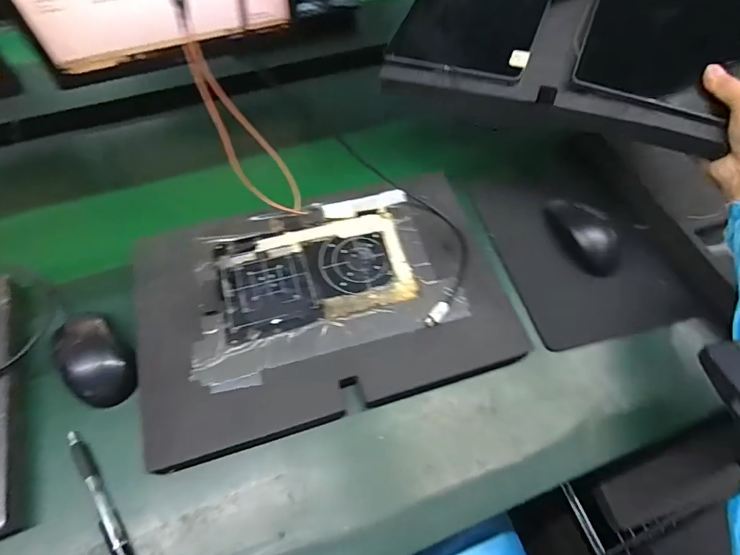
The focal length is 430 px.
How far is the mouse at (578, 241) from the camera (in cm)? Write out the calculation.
Endpoints: (559, 198), (605, 276)
Physical span ~ 11.5 cm
Apparent span = sqrt((605 - 559)**2 + (276 - 198)**2) = 91 px
Depth = focal length * physical span / apparent span = 430 * 11.5 / 91 = 54.3 cm
